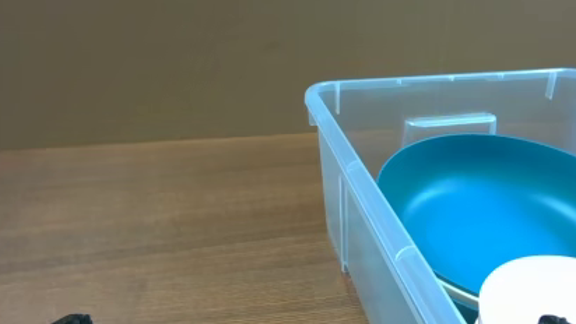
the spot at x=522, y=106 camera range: 41.5 centimeters
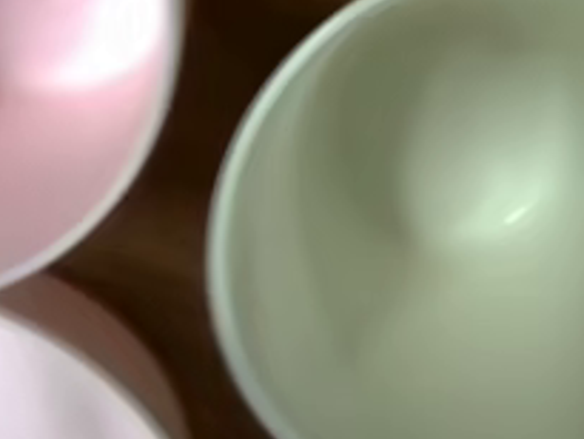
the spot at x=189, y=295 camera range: 21.1 centimeters
